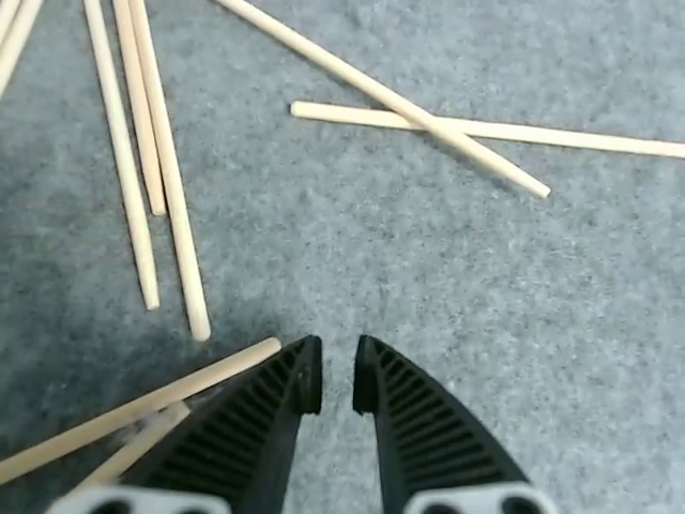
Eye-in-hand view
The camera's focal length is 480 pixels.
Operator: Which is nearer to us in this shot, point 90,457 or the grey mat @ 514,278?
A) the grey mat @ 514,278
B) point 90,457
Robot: B
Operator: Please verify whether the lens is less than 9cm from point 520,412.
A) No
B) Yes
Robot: A
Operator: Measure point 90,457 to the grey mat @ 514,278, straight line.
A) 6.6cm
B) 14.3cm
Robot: B
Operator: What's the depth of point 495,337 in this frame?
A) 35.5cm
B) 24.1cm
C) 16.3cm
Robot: C
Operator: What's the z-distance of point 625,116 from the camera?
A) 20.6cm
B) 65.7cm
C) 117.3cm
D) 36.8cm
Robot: A
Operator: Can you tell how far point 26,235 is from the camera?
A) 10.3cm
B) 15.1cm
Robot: B
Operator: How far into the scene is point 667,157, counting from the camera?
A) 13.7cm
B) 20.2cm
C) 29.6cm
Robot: B
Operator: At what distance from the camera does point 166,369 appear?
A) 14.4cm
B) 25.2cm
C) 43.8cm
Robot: A
